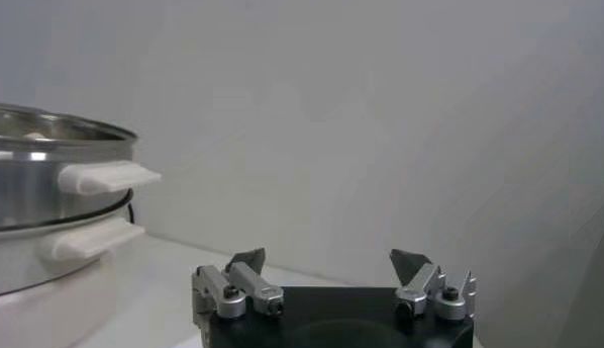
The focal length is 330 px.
Question: Compared with the spot at pixel (374,253), is the steamer at (47,183) farther from the camera?
Answer: No

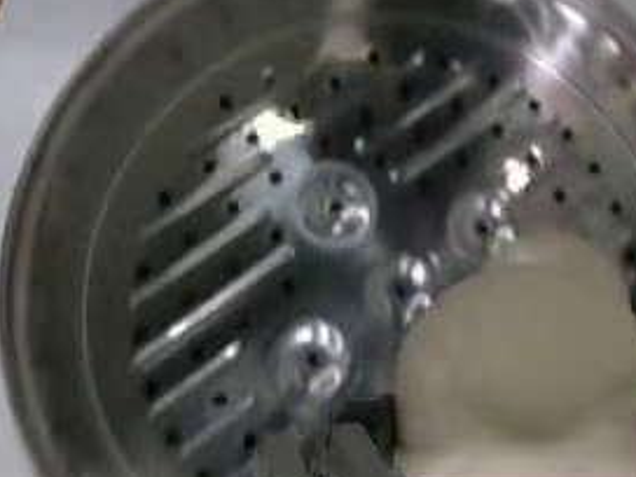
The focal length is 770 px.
Question: Compared with the spot at pixel (17,263), is the perforated steel basket at (181,242) farther from the camera?
Answer: Yes

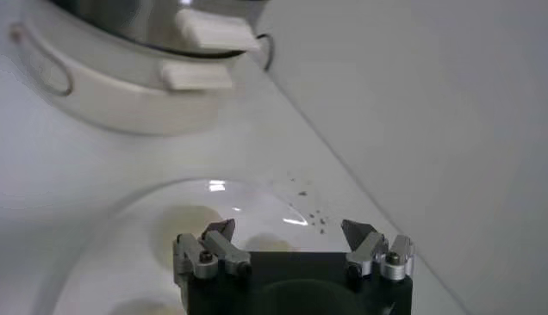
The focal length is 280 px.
Question: Compared with the spot at pixel (298,109), is the plate at (127,250) farther from the camera?
Answer: No

